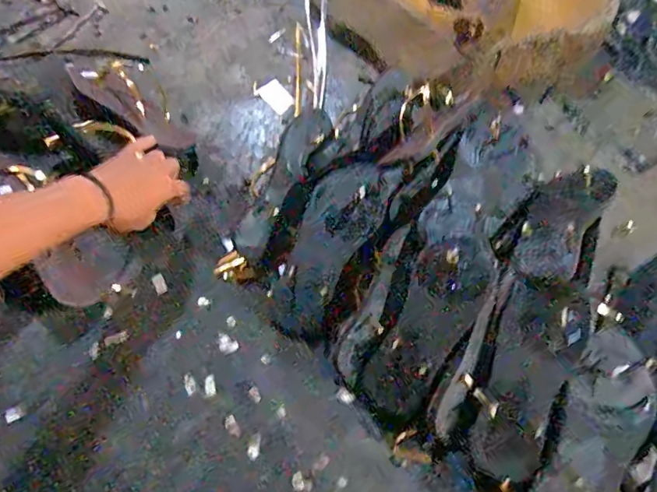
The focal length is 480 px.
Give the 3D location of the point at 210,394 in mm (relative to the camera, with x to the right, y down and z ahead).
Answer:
(-133, 167, 545)

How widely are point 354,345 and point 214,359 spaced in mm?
165

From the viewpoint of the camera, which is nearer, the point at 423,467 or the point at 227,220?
the point at 423,467

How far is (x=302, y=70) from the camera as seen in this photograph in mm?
800

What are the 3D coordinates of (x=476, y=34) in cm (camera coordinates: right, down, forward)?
(22.4, -31.9, 73.1)

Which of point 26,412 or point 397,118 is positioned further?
point 397,118

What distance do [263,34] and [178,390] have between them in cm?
62.4

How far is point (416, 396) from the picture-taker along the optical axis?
54.5 centimetres

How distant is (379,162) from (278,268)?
194mm

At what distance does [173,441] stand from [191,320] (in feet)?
0.453

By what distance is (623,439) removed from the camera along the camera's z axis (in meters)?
0.501

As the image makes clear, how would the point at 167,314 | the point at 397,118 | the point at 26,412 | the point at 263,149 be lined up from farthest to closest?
the point at 263,149 → the point at 397,118 → the point at 167,314 → the point at 26,412

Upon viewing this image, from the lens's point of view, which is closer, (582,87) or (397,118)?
(397,118)

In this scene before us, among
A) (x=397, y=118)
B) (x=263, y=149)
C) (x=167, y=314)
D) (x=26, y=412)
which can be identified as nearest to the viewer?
(x=26, y=412)

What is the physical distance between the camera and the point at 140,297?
0.584 metres

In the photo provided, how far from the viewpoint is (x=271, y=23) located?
877 mm

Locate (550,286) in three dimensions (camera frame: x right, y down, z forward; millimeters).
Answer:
(260, 48, 567)

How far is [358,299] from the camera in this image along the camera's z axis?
590 millimetres

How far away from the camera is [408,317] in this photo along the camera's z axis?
0.569 metres

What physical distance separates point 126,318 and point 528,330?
0.467 meters

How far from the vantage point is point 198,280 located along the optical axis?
608 millimetres

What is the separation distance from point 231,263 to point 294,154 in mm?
166

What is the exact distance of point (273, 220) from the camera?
63.7cm
